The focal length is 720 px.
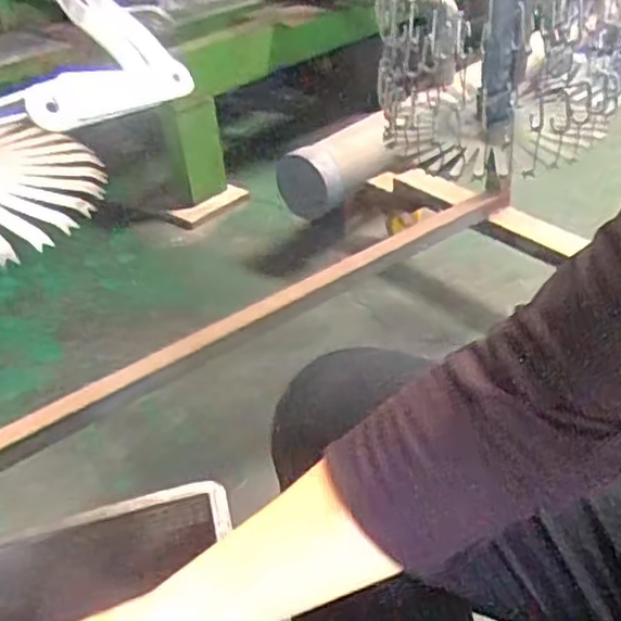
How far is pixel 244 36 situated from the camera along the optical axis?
161.9cm

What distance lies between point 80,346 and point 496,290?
720 millimetres

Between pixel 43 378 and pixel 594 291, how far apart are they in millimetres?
1006

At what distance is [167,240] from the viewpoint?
56.85 inches

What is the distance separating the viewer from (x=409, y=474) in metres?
0.327

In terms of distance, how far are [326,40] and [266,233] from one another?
0.571 m

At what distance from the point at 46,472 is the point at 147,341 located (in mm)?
350

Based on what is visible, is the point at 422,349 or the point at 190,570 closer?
the point at 190,570

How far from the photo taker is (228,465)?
965mm

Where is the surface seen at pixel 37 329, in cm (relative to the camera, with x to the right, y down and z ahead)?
(-43.2, 3.2, 118.5)

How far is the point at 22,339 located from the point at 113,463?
0.325m

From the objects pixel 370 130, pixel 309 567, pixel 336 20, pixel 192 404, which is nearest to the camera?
pixel 309 567

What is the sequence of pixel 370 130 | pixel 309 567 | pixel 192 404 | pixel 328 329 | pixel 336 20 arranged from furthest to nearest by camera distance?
pixel 336 20 > pixel 370 130 > pixel 328 329 > pixel 192 404 > pixel 309 567

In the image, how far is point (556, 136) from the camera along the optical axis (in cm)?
60.7

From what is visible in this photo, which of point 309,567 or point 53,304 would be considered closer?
point 309,567

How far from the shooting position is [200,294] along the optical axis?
1.315 m

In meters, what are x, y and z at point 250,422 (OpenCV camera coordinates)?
(-0.087, 0.166, 1.062)

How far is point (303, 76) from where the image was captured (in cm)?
185.9

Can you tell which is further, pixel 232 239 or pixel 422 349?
pixel 232 239

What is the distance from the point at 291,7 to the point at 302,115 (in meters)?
0.455

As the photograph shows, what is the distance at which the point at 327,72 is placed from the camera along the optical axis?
6.255 feet

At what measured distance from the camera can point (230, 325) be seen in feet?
2.955

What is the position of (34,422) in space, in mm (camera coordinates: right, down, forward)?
(-290, 120, 782)
